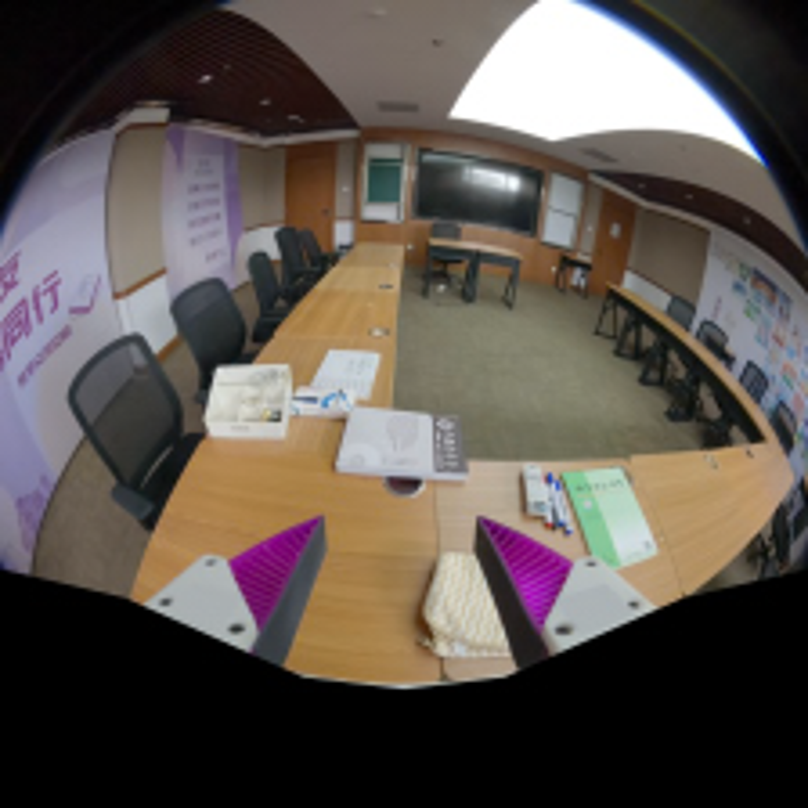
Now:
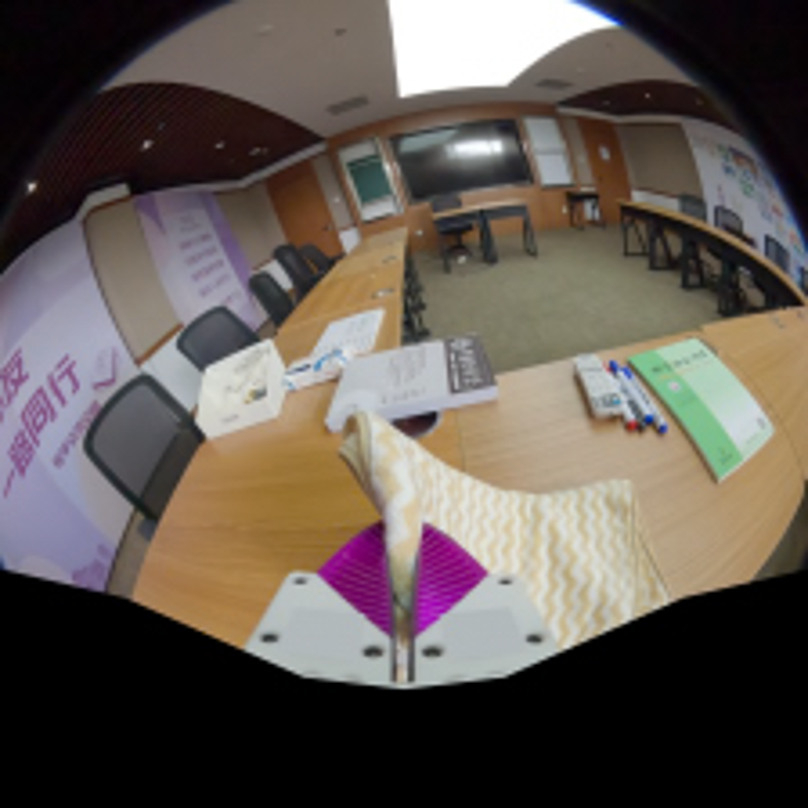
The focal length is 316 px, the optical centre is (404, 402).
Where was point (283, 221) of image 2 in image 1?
[288, 193]
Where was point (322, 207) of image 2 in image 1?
[330, 191]
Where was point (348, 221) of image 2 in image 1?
[347, 213]
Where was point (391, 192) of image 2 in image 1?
[398, 200]
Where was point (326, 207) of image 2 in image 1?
[333, 192]
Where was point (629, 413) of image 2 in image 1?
[549, 516]
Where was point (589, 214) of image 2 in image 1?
[575, 281]
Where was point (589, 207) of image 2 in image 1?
[578, 274]
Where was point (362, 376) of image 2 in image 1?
[366, 430]
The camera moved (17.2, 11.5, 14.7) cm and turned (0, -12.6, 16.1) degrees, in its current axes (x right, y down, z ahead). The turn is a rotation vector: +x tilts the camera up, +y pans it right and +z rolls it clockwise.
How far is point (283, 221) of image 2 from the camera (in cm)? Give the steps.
In image 1: (288, 193)
Lens distortion: too large to triangulate
Estimated depth ≈ 470.1 cm
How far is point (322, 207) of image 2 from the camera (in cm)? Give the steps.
In image 1: (330, 191)
Lens distortion: too large to triangulate
Estimated depth ≈ 460.1 cm
